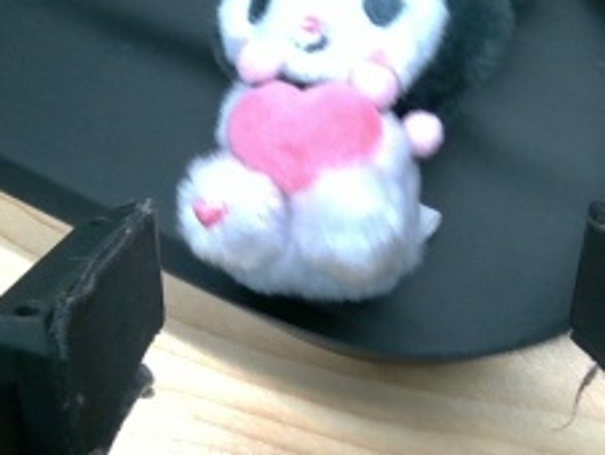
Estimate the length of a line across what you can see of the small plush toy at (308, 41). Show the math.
Real size ~ 6.0 cm
Edge pixels: (220, 0), (445, 106)
Apparent size = sqrt((445 - 220)**2 + (106 - 0)**2) = 249 px
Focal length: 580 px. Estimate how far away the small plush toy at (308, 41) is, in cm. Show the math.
Distance from the camera = focal length * real size / apparent size = 580 * 6.0 / 249 = 14.0 cm
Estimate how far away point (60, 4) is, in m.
0.19
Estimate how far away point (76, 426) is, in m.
0.07
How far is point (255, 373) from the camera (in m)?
0.15
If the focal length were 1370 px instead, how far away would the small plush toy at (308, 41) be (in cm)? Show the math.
Distance from the camera = focal length * real size / apparent size = 1370 * 6.0 / 249 = 33.0 cm
